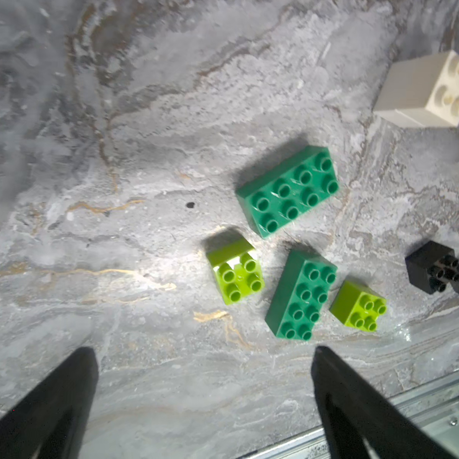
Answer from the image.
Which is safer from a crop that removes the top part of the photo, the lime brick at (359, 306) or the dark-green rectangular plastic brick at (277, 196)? the lime brick
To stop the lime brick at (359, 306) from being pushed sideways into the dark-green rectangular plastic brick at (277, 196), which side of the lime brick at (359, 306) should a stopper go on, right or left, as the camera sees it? left
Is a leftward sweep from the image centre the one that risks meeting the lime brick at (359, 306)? no
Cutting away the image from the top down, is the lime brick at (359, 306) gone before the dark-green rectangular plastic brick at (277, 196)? no
